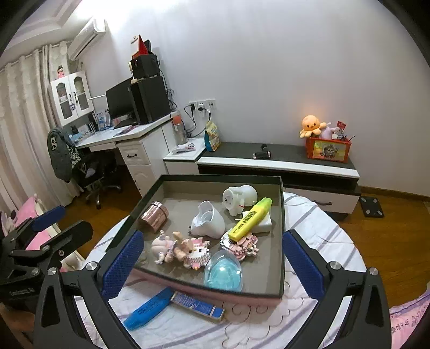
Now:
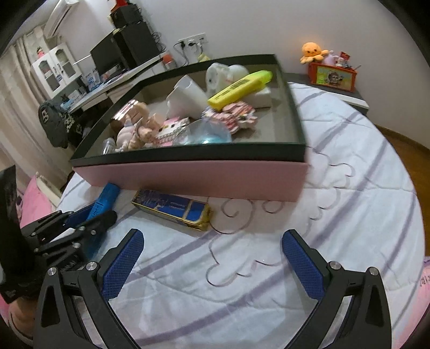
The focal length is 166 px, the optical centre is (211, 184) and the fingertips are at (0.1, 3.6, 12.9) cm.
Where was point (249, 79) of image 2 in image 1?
[256, 210]
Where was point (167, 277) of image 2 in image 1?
[197, 345]
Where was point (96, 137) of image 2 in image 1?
[127, 231]
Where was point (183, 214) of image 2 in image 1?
[210, 313]
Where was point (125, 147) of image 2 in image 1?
[162, 260]
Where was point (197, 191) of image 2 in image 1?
[218, 300]
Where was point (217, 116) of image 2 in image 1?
[232, 247]
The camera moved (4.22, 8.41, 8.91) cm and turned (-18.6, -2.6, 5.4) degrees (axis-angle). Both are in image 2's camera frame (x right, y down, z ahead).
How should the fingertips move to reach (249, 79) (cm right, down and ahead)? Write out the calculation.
Match in image 1: (256, 210)
Lens distortion: too large to triangulate
Depth ≈ 17.3 cm
Right of the camera ≈ 4.7 cm
Down from the camera ≈ -13.1 cm
Offset = (right, down, depth) − fingertips = (4.7, -13.1, 17.3) − (0.1, 3.6, 12.9) = (4.6, -16.7, 4.4) cm
Would the fingertips close on that exact spot? no
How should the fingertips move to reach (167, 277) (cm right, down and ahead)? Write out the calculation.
Match in image 1: (197, 345)
Lens distortion: too large to triangulate
Depth ≈ 11.1 cm
Right of the camera ≈ -3.5 cm
Down from the camera ≈ 7.3 cm
Offset = (right, down, depth) − fingertips = (-3.5, 7.3, 11.1) − (0.1, 3.6, 12.9) = (-3.6, 3.7, -1.8) cm
Would the fingertips close on that exact spot? no
